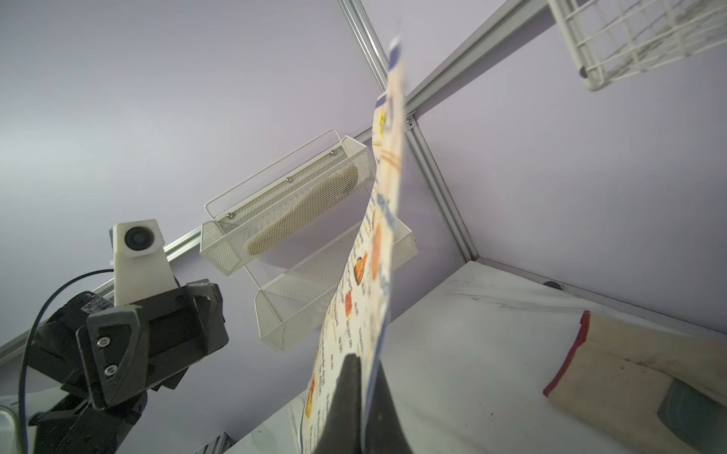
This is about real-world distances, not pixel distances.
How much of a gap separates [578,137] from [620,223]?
11.7 centimetres

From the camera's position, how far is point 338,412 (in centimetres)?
6.6

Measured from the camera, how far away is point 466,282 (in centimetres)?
57.7

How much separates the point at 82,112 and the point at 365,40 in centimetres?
58.6

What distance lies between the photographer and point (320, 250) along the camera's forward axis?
581 millimetres

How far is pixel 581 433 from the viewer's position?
0.26 meters

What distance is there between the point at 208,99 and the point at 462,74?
500 millimetres

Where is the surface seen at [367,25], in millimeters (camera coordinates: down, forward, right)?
(-411, 571, 18)

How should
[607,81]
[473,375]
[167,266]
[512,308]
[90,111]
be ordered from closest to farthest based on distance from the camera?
[607,81]
[167,266]
[473,375]
[512,308]
[90,111]

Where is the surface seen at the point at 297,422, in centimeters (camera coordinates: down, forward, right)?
(36.5, 49.6, -12.1)

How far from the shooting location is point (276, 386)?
0.60 metres

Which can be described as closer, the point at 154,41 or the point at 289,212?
the point at 289,212

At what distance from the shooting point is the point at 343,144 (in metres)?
0.57

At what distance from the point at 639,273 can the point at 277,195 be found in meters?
0.60

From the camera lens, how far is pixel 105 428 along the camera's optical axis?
0.815 ft

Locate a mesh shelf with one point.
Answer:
(283, 220)

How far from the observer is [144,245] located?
245 millimetres

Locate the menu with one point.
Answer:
(377, 256)

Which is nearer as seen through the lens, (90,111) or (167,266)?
(167,266)
